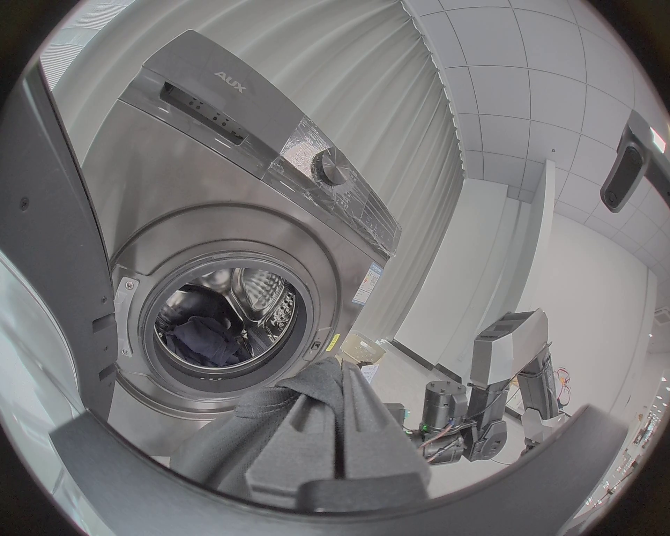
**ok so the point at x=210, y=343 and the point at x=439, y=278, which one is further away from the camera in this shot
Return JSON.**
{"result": "point at x=439, y=278"}

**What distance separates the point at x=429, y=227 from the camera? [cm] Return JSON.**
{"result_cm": 187.9}

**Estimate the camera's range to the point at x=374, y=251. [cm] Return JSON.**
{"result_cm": 41.3}

